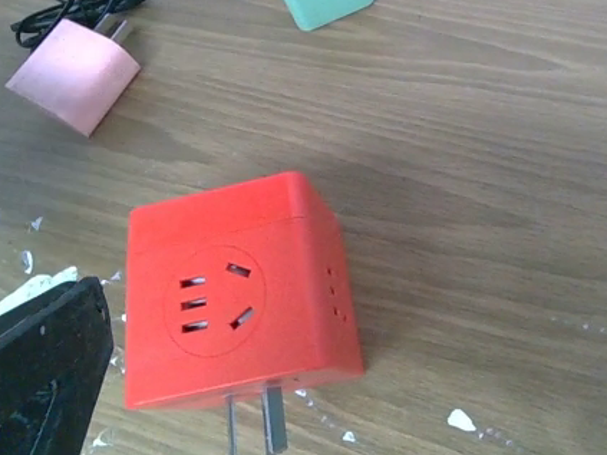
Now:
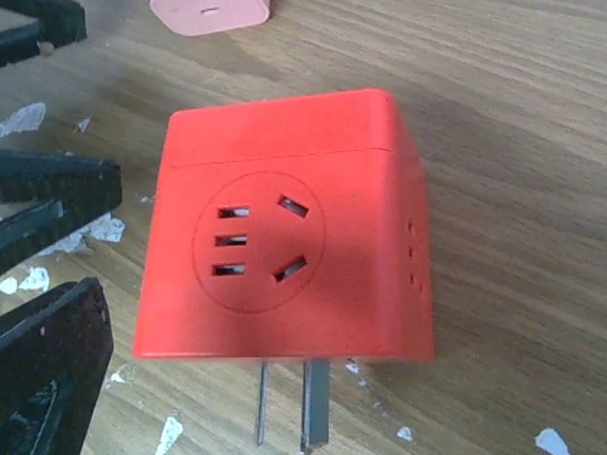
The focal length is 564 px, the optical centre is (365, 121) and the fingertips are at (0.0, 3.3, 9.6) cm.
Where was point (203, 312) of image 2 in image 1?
[178, 362]
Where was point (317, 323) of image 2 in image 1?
[268, 355]
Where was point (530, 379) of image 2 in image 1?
[438, 374]
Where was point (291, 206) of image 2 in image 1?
[237, 270]
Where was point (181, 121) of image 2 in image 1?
[140, 216]
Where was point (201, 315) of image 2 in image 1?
[177, 364]
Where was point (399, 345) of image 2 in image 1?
[330, 360]
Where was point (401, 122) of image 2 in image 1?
[313, 192]
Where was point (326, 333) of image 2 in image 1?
[275, 361]
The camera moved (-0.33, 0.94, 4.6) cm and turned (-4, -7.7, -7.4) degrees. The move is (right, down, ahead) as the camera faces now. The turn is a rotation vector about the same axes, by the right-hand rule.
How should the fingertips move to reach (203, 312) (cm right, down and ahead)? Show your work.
Same point in image 1: (178, 362)
Lens distortion: small
With the camera's turn undone = (178, 362) rotated by (4, 7.7, 7.4) degrees = (238, 289)
Shift in x = 238 - 203 = 35 px
Pixels from centre = 238 - 365 = -127 px
Depth = (focal length * move right - pixels from centre * move ahead) / shift = (564 * (-0.33) - (-127) * 4.6) / 35 = (-186.12 - (-584.2)) / 35 = 398.08 / 35 = 11.4 cm
Right of the camera = (x - centre x) * depth / focal length = (203 - 365) * 11.4 / 564 = -3.3 cm
Down from the camera = (y - centre y) * depth / focal length = (312 - 121) * 11.4 / 564 = 3.9 cm
From the fingertips = (right, down, depth) - fingertips = (-3.3, 3.9, 11.4) - (0.0, 3.3, 9.6) = (-3.3, 0.6, 1.8) cm
Between the fingers? maybe
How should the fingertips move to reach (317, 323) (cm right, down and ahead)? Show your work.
Same point in image 1: (268, 355)
Lens distortion: small
With the camera's turn undone = (268, 355) rotated by (4, 7.7, 7.4) degrees = (321, 298)
Shift in y = 298 - 323 = -25 px
Pixels from centre = 298 - 121 = 177 px
Depth = (focal length * move down - pixels from centre * move ahead) / shift = (564 * 0.94 - 177 * 4.6) / (-25) = (530.16 - 814.2) / (-25) = -284.04 / (-25) = 11.4 cm
Right of the camera = (x - centre x) * depth / focal length = (317 - 365) * 11.4 / 564 = -1.0 cm
Down from the camera = (y - centre y) * depth / focal length = (323 - 121) * 11.4 / 564 = 4.1 cm
From the fingertips = (right, down, depth) - fingertips = (-1.0, 4.1, 11.4) - (0.0, 3.3, 9.6) = (-1.0, 0.8, 1.8) cm
Between the fingers? maybe
